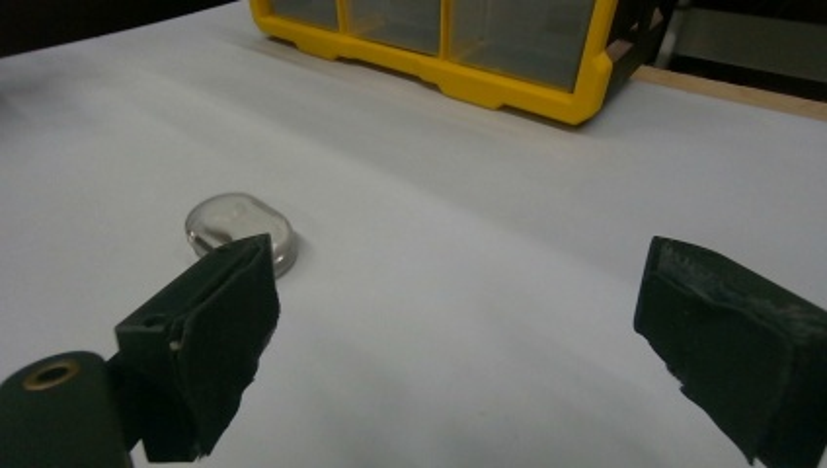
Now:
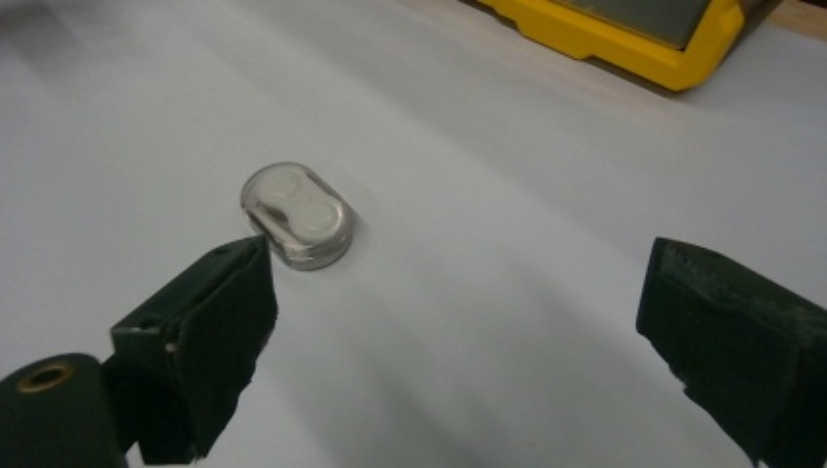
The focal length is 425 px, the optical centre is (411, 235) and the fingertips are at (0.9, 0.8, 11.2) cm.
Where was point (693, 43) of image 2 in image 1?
[578, 85]
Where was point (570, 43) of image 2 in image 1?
[484, 96]
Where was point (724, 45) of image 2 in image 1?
[603, 83]
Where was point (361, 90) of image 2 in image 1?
[302, 140]
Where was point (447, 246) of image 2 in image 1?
[390, 255]
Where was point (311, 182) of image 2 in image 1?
[255, 207]
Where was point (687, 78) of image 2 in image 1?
[581, 112]
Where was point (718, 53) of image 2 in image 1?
[600, 90]
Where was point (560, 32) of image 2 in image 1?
[475, 88]
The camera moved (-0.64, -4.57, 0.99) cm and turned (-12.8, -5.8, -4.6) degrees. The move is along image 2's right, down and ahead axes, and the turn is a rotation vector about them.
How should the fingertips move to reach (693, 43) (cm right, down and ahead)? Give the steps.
Match in image 1: (578, 85)
Lens distortion: small
Without the rotation = (578, 85) rotated by (12.8, 5.8, 4.6) degrees = (671, -26)
Disparity in y = -26 - 43 = -69 px
Pixels from centre = -26 - 235 = -261 px
Depth = (focal length * move down - pixels from centre * move ahead) / disparity = (425 * (-4.57) - (-261) * 0.99) / (-69) = (-1942.25 - (-258.39)) / (-69) = -1683.86 / (-69) = 24.4 cm
Right of the camera ≈ 16.4 cm
Down from the camera ≈ -11.1 cm
Offset = (right, down, depth) - fingertips = (16.4, -11.1, 24.4) - (0.9, 0.8, 11.2) = (15.5, -11.9, 13.2) cm
Would closing now pinch that exact spot? no
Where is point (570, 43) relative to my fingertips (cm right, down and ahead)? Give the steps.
Match in image 1: (484, 96)
Lens distortion: small
Without the rotation = (484, 96) rotated by (12.8, 5.8, 4.6) degrees = (557, -16)
Disparity in y = -16 - 43 = -59 px
Pixels from centre = -16 - 235 = -251 px
Depth = (focal length * move down - pixels from centre * move ahead) / disparity = (425 * (-4.57) - (-251) * 0.99) / (-59) = (-1942.25 - (-248.49)) / (-59) = -1693.76 / (-59) = 28.7 cm
Right of the camera = (x - centre x) * depth / focal length = (570 - 411) * 28.7 / 425 = 10.7 cm
Down from the camera = (y - centre y) * depth / focal length = (43 - 235) * 28.7 / 425 = -13.0 cm
Offset = (right, down, depth) - fingertips = (10.7, -13.0, 28.7) - (0.9, 0.8, 11.2) = (9.8, -13.8, 17.5) cm
Would closing now pinch that exact spot? no
